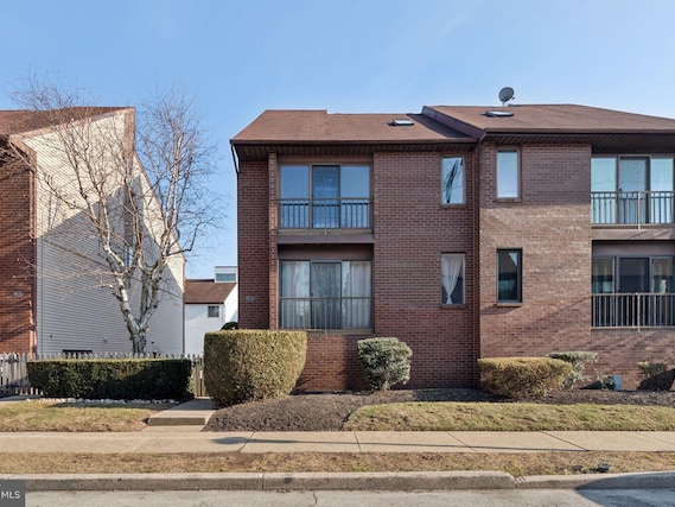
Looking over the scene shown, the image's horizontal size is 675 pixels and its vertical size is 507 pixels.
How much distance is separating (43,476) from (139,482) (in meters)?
1.20

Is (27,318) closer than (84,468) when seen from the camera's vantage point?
No

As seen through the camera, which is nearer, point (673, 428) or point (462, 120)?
point (673, 428)

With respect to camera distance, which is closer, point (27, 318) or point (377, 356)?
point (377, 356)

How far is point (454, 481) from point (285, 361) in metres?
5.06

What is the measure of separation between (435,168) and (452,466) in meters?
8.29

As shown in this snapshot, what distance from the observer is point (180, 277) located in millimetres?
26790

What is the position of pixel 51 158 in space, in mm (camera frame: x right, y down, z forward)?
(-8970, -2977, 13738)

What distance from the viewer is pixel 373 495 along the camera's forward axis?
5149 millimetres

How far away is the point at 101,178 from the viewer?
1288 cm

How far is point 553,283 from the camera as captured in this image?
1180 centimetres

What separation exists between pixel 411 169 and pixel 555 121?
4.48 m

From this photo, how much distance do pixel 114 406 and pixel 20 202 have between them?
280 inches

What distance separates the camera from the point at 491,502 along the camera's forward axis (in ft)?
16.4

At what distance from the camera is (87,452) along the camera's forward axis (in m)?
6.28

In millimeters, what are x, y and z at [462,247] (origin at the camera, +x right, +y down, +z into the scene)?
(3355, -159, 12190)

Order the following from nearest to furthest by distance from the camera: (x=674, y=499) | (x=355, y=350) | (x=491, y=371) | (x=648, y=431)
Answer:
(x=674, y=499)
(x=648, y=431)
(x=491, y=371)
(x=355, y=350)

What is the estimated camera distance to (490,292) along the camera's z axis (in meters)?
11.7

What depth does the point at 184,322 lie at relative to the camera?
2950 centimetres

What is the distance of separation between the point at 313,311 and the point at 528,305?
5.61m

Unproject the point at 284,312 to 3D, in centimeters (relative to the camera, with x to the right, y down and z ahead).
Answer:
(-146, 162, 1213)

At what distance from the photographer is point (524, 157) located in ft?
39.3

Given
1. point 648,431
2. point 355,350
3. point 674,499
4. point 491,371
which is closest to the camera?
point 674,499
